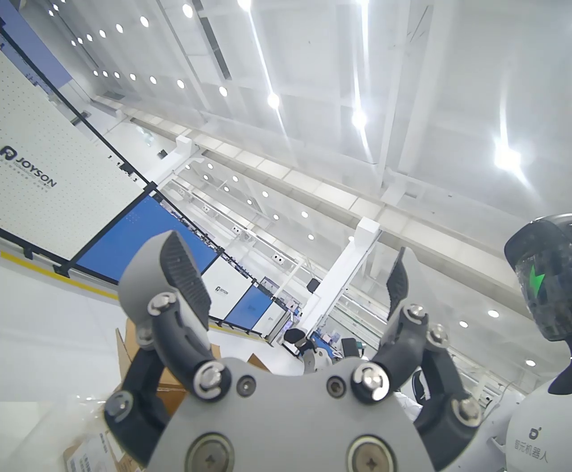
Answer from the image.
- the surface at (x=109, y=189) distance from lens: 1907 millimetres
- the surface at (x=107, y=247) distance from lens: 2103 millimetres
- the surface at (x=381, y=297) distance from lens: 10893 millimetres
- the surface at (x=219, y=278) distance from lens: 3627 millimetres
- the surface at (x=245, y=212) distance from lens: 13228 millimetres
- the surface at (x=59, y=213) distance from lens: 1692 millimetres
